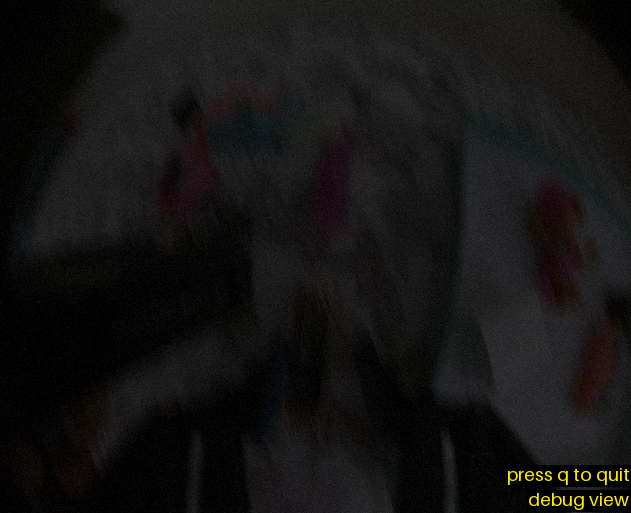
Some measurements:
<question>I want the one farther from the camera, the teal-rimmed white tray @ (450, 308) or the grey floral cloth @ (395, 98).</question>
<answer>the grey floral cloth</answer>
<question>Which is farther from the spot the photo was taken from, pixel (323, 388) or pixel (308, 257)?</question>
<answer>pixel (308, 257)</answer>
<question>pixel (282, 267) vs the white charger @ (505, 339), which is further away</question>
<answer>pixel (282, 267)</answer>
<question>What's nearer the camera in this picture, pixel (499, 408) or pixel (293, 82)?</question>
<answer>pixel (499, 408)</answer>
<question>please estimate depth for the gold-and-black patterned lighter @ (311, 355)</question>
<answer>11.4 cm</answer>
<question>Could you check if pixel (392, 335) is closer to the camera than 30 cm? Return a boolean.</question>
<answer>true</answer>
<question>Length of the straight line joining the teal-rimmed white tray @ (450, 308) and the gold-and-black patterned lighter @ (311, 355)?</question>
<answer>6.9 cm</answer>
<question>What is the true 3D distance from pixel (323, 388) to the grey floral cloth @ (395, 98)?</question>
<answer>22.0 cm</answer>
